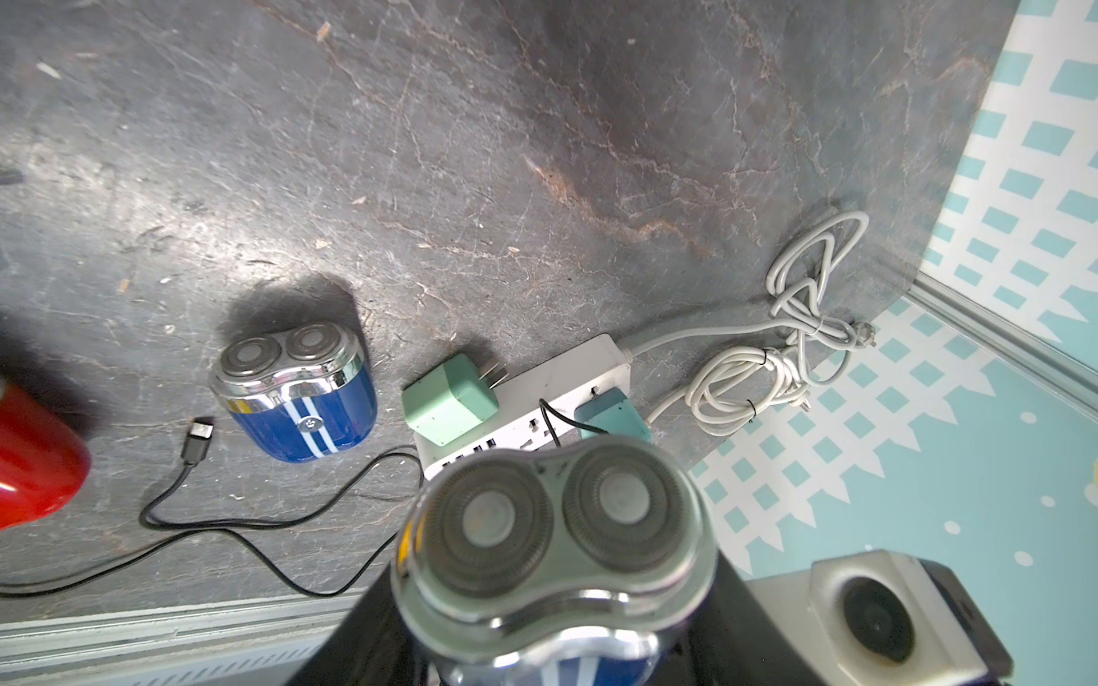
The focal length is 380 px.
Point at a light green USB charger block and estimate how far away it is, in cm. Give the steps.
Pixel: (448, 401)
Edges: (409, 426), (482, 379)
Span in pixels = sqrt((482 - 409)^2 + (426 - 379)^2) = 87 px
True span ≈ 4.8 cm
Depth = focal length * true span / span in pixels = 380 * 4.8 / 87 = 21.0 cm
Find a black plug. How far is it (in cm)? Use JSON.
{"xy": [196, 444], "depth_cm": 18.7}
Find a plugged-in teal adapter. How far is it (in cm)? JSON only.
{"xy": [608, 413], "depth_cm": 27.5}
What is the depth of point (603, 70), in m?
0.170
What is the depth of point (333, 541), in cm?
30.0
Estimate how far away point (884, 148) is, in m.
0.312
